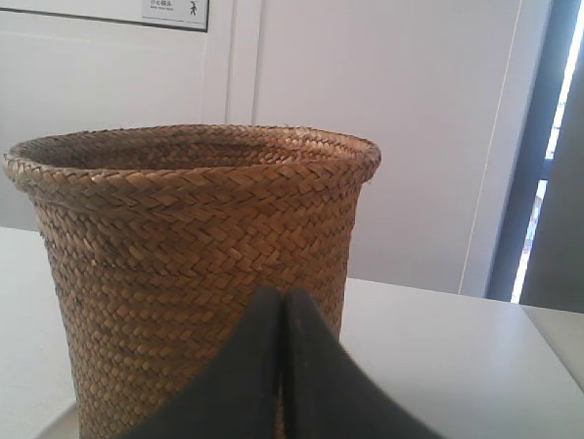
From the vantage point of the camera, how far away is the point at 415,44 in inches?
35.48

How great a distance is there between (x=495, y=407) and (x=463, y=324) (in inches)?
6.47

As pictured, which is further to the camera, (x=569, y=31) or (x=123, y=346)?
(x=569, y=31)

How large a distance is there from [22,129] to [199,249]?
1032mm

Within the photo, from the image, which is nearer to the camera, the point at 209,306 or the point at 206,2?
the point at 209,306

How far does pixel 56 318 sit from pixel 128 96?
0.609m

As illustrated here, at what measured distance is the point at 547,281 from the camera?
0.932m

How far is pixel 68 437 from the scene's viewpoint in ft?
1.280

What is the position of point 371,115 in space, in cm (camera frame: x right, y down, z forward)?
(15.7, -20.6, 94.9)

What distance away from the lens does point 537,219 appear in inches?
36.13

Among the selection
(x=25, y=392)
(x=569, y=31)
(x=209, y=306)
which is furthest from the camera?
(x=569, y=31)

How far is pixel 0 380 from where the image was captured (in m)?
0.449

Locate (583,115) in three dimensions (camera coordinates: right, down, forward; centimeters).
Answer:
(50.6, -18.2, 84.8)

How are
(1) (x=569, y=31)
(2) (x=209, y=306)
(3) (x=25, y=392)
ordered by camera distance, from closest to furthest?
1. (2) (x=209, y=306)
2. (3) (x=25, y=392)
3. (1) (x=569, y=31)

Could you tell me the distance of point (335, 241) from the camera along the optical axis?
0.304m

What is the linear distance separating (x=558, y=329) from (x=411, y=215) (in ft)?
1.276

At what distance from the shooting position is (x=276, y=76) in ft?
3.153

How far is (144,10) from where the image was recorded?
0.977m

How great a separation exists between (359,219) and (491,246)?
0.265 metres

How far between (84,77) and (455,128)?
784mm

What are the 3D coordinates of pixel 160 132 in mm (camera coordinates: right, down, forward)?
(-122, -81, 444)

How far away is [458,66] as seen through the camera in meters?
0.899

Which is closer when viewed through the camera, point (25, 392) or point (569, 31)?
point (25, 392)
